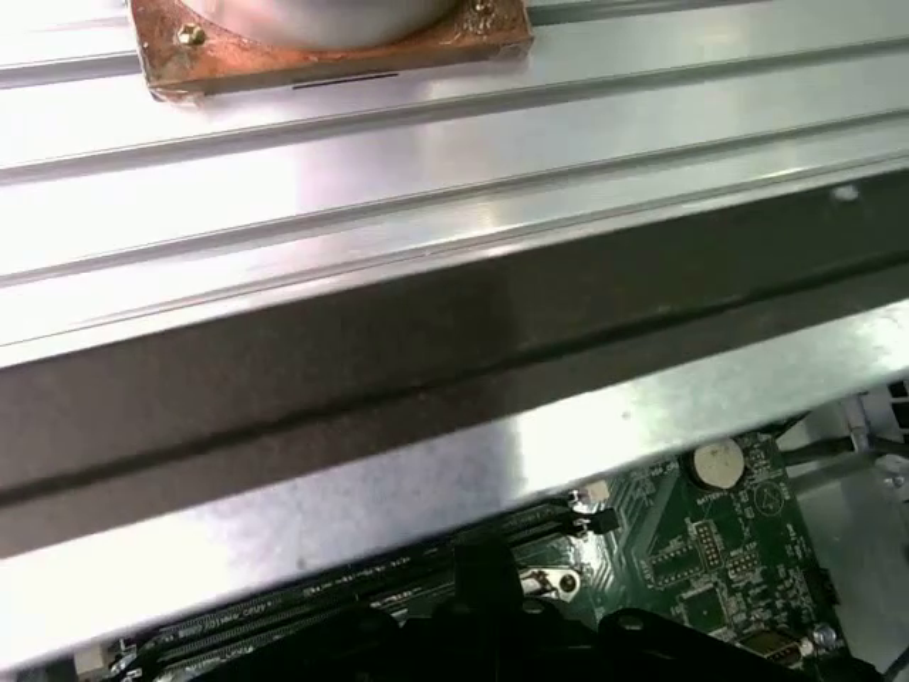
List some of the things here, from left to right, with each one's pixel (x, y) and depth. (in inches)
- copper block: [183, 54]; 8.3 in
- green circuit board: [735, 564]; 7.9 in

